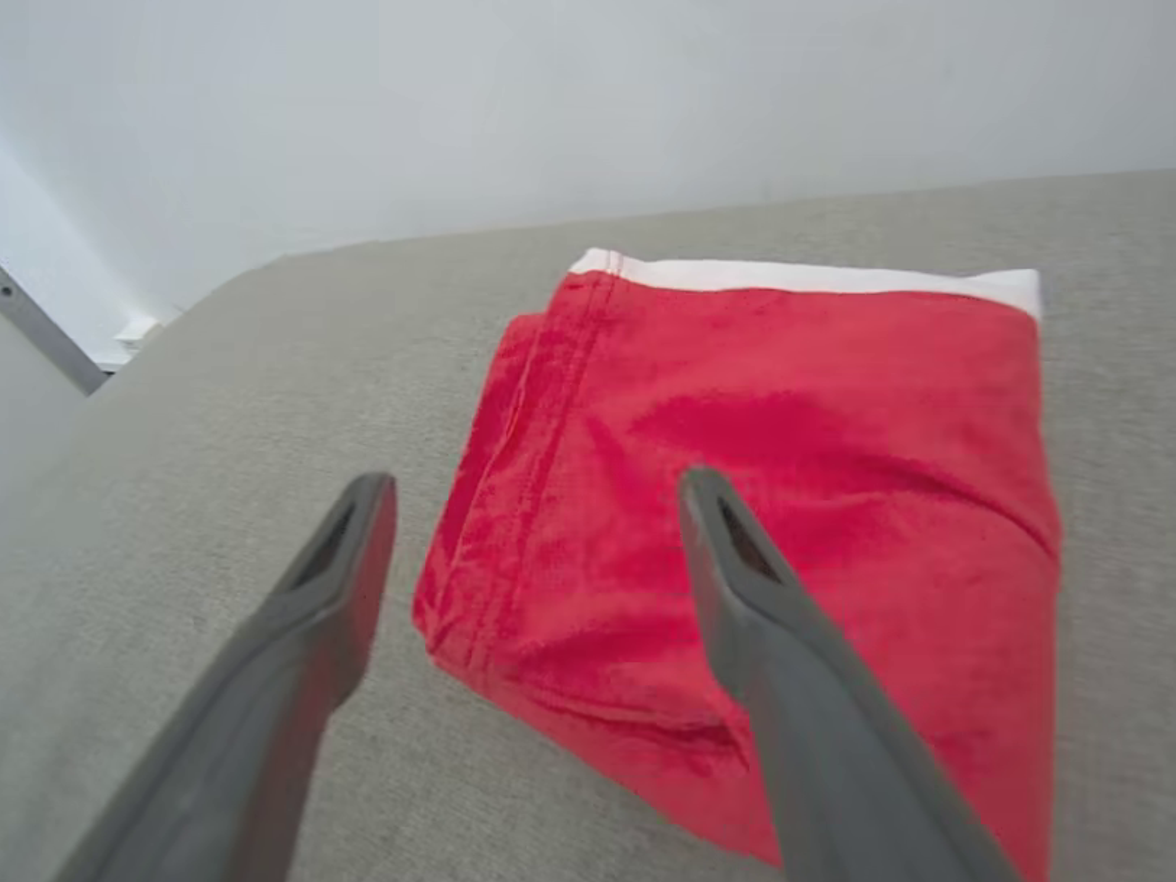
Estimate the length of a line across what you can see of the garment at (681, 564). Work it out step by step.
Real span ~ 16.1 cm
Endpoints: (430, 552), (1057, 583)
Span in the image = sqrt((1057 - 430)**2 + (583 - 552)**2) = 628 px
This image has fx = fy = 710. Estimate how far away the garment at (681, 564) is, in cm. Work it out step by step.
Distance from the camera = focal length * real span / span in the image = 710 * 16.1 / 628 = 18.2 cm
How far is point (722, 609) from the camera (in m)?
0.087
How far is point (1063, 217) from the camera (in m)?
0.284
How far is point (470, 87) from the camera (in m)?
0.598
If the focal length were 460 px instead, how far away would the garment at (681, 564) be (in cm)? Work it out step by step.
Distance from the camera = focal length * real span / span in the image = 460 * 16.1 / 628 = 11.8 cm
